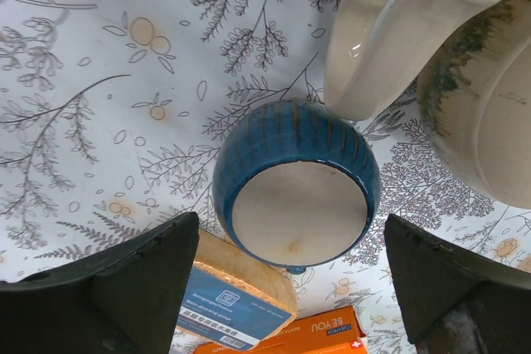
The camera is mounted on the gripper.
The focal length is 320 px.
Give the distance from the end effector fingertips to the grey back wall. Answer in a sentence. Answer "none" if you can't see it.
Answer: none
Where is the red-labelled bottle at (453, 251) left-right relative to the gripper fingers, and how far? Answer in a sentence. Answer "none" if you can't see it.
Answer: none
you're the gripper. is the blue mug at (297, 195) less than 3 cm from your fingertips? True or false? Answer "none" if you can't see it.
Answer: True
